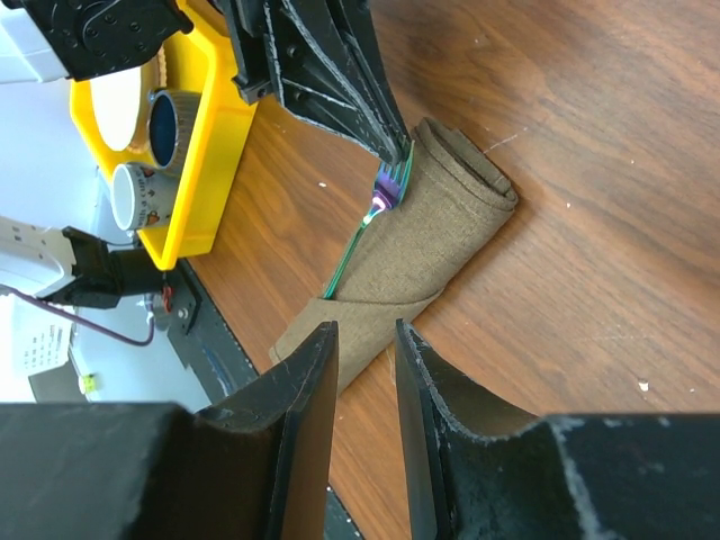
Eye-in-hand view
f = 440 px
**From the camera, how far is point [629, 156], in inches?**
8.9

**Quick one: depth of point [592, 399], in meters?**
0.252

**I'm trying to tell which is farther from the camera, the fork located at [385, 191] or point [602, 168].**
fork located at [385, 191]

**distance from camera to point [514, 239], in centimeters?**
27.2

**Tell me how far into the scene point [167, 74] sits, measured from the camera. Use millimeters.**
546

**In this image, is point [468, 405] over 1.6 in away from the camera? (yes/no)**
yes

